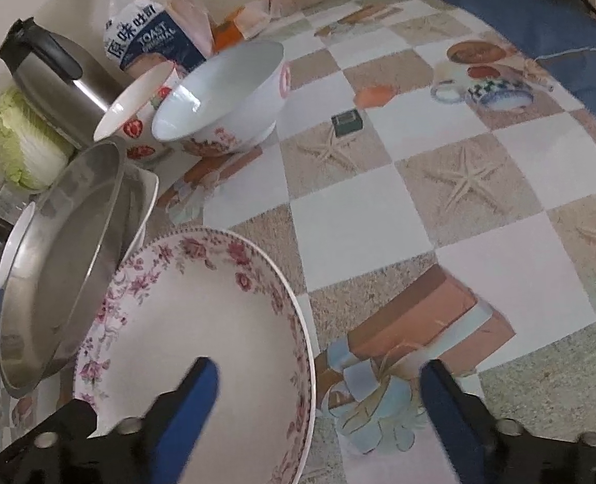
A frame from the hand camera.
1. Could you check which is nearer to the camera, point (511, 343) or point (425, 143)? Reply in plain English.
Between point (511, 343) and point (425, 143), the lens is nearest to point (511, 343).
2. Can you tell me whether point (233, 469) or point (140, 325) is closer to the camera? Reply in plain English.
Of point (140, 325) and point (233, 469), the one nearer the lens is point (233, 469).
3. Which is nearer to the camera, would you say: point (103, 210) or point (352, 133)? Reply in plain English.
Of point (103, 210) and point (352, 133), the lower depth value goes to point (352, 133).
